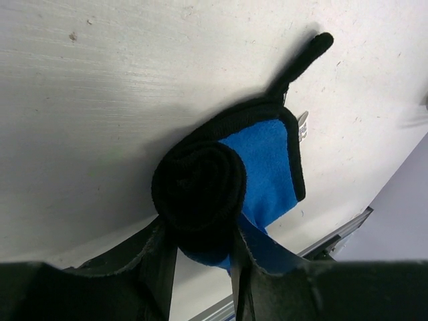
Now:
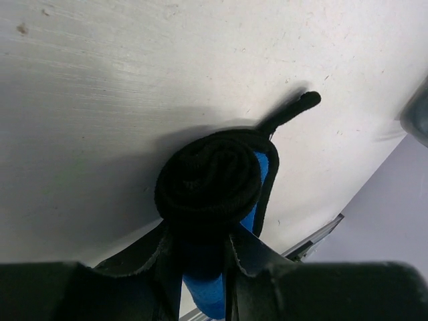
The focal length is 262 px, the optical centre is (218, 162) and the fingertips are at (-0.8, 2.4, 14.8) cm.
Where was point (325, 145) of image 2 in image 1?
[343, 132]
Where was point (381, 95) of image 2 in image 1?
[401, 79]
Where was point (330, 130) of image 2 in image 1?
[347, 117]
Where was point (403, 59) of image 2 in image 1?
[422, 41]
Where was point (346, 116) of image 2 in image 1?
[364, 102]
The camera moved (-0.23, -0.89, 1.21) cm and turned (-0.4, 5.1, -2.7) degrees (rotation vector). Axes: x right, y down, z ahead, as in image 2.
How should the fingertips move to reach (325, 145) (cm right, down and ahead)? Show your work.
Match in image 1: (343, 132)
Lens distortion: small
Without the rotation = (343, 132) rotated by (0.4, -5.1, 2.7) degrees = (317, 136)
Disparity in y = 136 - 145 = -9 px, too small to triangulate
Depth ≈ 25.6 cm
Right of the camera = (x - centre x) * depth / focal length = (325 - 218) * 25.6 / 262 = 10.5 cm
Down from the camera = (y - centre y) * depth / focal length = (145 - 162) * 25.6 / 262 = -1.7 cm
From the fingertips = (right, down, depth) - fingertips = (10.5, -1.7, 25.6) - (-0.8, 2.4, 14.8) = (11.3, -4.1, 10.8) cm
Would the fingertips close on that exact spot? no
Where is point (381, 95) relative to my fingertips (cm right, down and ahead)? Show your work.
Match in image 1: (401, 79)
Lens distortion: small
Without the rotation = (401, 79) rotated by (0.4, -5.1, 2.7) degrees = (372, 89)
Disparity in x = 372 - 381 = -9 px, too small to triangulate
Depth ≈ 27.4 cm
Right of the camera ≈ 17.3 cm
Down from the camera ≈ -7.2 cm
From the fingertips = (right, down, depth) - fingertips = (17.3, -7.2, 27.4) - (-0.8, 2.4, 14.8) = (18.1, -9.6, 12.6) cm
Would the fingertips close on that exact spot? no
